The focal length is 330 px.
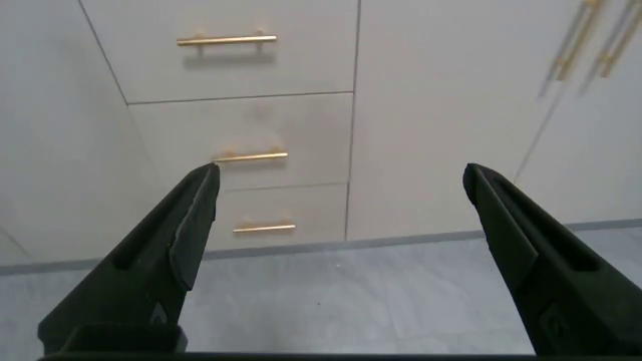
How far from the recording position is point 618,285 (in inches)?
2.71

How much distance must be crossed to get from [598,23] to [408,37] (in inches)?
12.80

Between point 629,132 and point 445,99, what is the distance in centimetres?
47.8

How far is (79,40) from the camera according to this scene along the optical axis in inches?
19.50

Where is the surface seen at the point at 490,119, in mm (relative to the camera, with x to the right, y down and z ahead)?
(367, -128, 695)

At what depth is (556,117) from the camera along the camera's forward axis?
2.278 ft

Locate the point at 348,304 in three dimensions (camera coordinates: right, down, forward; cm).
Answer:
(8.0, 33.0, 86.1)

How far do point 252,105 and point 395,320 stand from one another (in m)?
0.65

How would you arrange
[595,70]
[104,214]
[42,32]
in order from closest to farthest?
[42,32], [595,70], [104,214]

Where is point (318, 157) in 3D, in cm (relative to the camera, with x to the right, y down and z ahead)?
(0.0, -4.7, 71.7)

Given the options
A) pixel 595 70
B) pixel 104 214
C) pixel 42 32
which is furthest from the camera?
pixel 104 214

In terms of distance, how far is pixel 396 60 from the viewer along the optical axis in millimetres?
584

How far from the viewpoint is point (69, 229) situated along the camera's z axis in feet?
2.69

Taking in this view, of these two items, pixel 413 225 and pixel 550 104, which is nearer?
pixel 550 104

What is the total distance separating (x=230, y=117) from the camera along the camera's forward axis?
24.51 inches

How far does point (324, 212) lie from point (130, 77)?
0.52m

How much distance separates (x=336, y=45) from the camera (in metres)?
0.55

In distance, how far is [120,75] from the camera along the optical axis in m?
0.54

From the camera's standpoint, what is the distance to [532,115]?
0.70m

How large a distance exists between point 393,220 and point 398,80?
42.7 cm

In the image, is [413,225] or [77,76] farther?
[413,225]

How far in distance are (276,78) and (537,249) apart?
1.805 ft

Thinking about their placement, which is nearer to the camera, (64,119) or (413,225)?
(64,119)
